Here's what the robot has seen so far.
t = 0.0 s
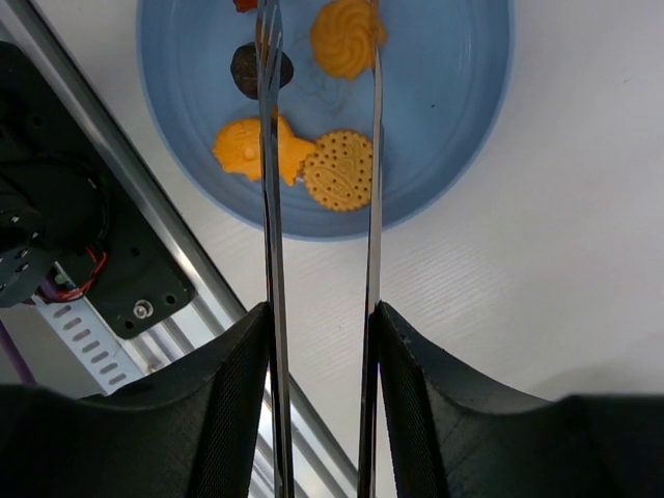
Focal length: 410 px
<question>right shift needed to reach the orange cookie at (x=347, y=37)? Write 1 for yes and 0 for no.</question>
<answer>1</answer>
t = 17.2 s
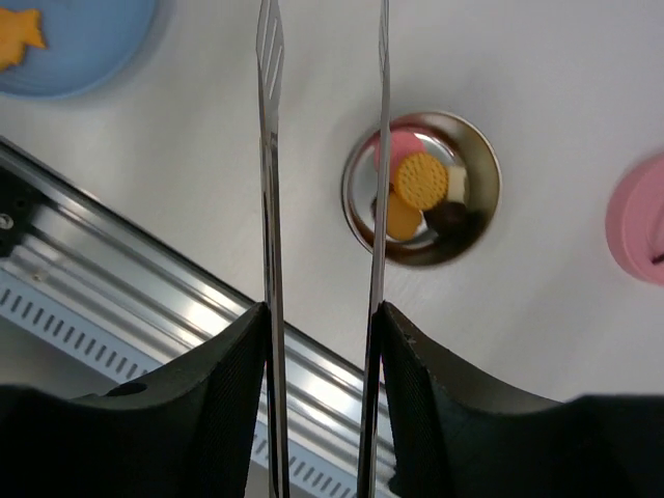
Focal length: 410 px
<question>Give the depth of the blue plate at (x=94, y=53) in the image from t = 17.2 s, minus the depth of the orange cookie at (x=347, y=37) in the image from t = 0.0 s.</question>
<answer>4.4 inches</answer>
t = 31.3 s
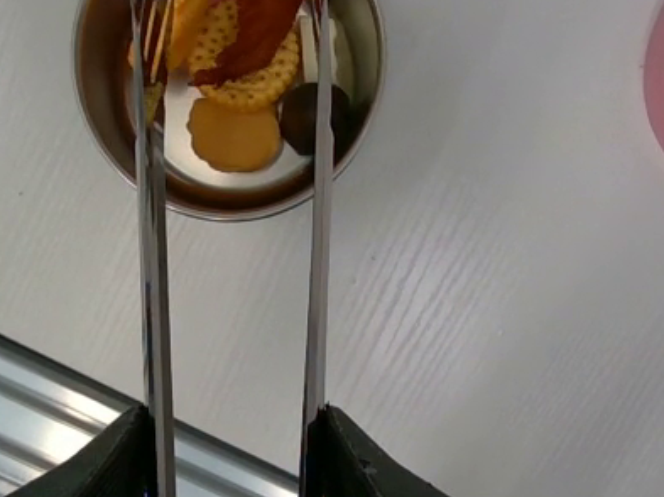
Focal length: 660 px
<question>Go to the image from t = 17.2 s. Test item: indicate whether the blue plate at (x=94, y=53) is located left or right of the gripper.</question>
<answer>left</answer>
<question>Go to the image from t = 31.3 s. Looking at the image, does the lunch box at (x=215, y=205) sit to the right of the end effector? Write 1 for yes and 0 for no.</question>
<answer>0</answer>
